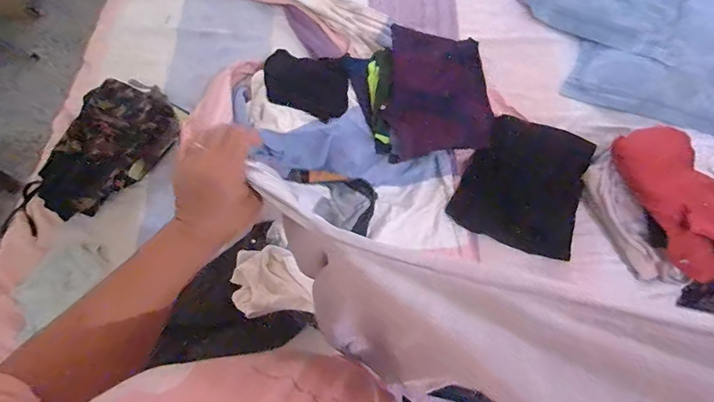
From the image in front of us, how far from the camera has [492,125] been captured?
37.95 inches

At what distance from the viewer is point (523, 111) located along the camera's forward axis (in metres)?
1.028

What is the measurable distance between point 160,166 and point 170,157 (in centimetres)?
3.0

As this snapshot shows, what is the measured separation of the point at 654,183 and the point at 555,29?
0.495m

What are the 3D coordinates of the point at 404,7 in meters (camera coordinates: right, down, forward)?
(0.134, -0.548, 1.116)

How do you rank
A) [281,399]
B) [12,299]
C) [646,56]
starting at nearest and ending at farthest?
1. [281,399]
2. [12,299]
3. [646,56]

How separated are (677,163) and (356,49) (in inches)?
30.43

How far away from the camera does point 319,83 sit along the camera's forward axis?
92.0 centimetres

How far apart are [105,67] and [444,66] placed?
92.0cm

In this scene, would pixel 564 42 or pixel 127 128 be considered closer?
pixel 127 128

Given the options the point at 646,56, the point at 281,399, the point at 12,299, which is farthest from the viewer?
the point at 646,56

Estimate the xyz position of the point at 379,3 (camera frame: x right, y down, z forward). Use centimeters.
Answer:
(6.6, -56.8, 113.4)

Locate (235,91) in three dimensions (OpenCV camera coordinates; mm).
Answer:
(-280, -254, 925)

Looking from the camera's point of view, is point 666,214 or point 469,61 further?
point 469,61

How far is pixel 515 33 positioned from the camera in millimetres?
1104

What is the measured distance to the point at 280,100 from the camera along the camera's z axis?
2.827 ft

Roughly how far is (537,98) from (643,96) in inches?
10.31

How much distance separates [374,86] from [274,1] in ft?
1.295

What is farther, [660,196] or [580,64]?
[580,64]

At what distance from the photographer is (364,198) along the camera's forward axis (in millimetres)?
840

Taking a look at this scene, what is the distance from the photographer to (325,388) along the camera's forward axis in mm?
329

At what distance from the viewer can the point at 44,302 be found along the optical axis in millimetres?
876

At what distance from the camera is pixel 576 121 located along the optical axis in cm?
99.5
